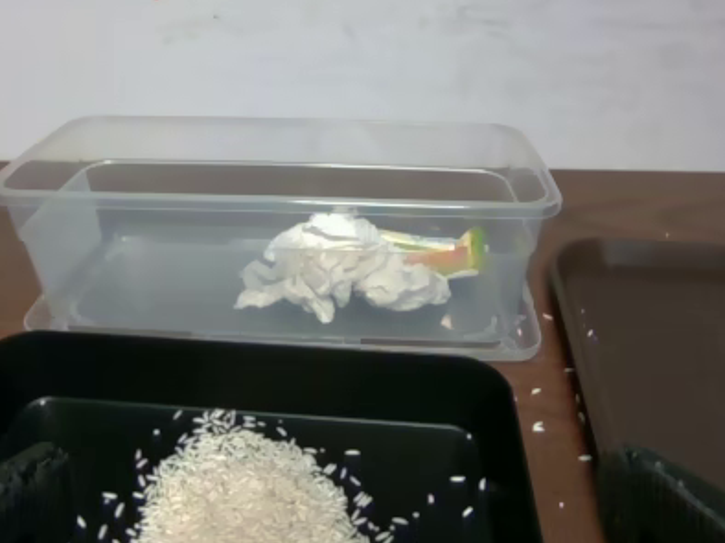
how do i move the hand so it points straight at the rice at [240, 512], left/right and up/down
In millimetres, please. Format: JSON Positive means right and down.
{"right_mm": -43, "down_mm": 147}
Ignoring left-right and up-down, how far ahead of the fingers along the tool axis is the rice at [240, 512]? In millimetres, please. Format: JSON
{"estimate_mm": 121}
